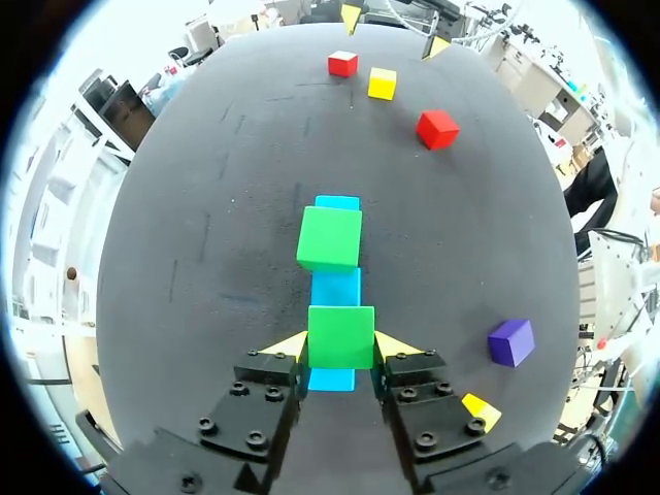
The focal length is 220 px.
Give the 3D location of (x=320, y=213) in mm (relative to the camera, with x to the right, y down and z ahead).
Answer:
(-10, -20, 112)

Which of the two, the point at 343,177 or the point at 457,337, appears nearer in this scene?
the point at 457,337

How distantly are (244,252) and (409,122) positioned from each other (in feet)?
0.719

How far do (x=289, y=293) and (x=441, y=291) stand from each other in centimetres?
12.1

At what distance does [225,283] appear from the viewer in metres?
0.162

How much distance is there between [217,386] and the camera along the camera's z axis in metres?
0.140

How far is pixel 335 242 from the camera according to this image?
108 millimetres

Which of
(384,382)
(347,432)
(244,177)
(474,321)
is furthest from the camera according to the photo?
(244,177)

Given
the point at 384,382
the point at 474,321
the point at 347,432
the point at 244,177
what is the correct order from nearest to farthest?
the point at 384,382 < the point at 347,432 < the point at 474,321 < the point at 244,177

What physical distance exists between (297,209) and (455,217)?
14.1 cm

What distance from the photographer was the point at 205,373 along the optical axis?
0.465ft

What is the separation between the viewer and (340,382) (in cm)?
11.8

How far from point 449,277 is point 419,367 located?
11.6cm

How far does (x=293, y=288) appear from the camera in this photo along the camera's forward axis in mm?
162

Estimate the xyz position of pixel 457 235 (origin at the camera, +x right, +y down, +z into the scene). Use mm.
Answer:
(104, -15, 173)

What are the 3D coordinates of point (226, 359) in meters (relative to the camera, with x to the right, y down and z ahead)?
(-0.095, 0.089, 0.146)

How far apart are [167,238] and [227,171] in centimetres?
9.4

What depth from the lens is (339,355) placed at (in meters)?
0.096

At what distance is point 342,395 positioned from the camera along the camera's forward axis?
14.1 cm

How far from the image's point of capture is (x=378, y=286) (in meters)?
0.162

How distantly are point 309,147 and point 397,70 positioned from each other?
218 millimetres

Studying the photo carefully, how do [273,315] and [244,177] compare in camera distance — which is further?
[244,177]

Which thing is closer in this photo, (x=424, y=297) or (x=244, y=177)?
(x=424, y=297)
